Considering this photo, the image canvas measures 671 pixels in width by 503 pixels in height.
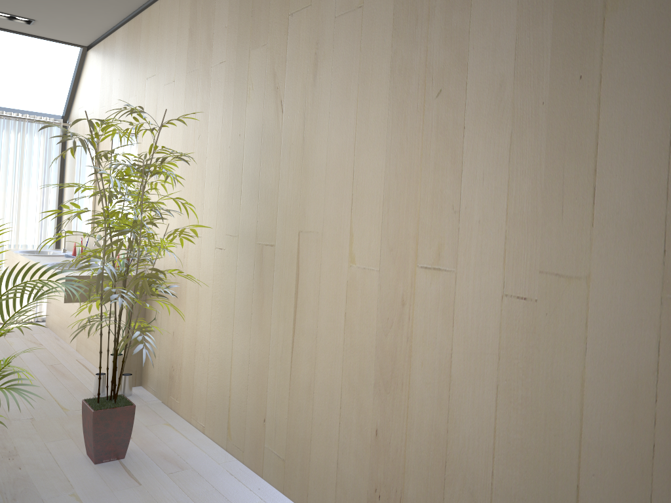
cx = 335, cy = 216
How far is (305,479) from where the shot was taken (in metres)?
2.45

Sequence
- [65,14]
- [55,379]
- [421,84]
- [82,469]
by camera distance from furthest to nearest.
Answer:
[65,14]
[55,379]
[82,469]
[421,84]

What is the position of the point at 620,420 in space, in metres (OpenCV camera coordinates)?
(0.70, 0.50, 1.43)

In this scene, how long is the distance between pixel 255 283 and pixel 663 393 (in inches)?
75.0

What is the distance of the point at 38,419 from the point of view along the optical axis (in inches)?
130

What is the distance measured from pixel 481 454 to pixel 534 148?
3.04ft

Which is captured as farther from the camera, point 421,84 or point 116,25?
point 116,25

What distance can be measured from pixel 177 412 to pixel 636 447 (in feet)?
9.15

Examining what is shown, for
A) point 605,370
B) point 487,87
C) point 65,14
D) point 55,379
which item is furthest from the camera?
point 65,14

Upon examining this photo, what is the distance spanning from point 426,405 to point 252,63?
1.92 meters

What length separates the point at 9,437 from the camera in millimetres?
3024

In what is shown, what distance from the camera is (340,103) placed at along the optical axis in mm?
2389

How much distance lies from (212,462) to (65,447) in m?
0.77

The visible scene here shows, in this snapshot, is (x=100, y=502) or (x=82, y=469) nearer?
(x=100, y=502)

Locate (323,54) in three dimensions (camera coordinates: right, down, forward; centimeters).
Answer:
(-5, -70, 250)

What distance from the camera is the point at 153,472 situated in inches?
107

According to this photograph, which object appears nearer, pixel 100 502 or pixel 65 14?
pixel 100 502

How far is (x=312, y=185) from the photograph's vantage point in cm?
251

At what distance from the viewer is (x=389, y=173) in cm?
213

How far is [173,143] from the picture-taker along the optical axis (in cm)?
378

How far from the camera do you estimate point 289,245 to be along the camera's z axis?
264 centimetres

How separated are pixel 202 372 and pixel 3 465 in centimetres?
102

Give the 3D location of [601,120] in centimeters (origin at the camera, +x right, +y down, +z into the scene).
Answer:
(69, -25, 150)
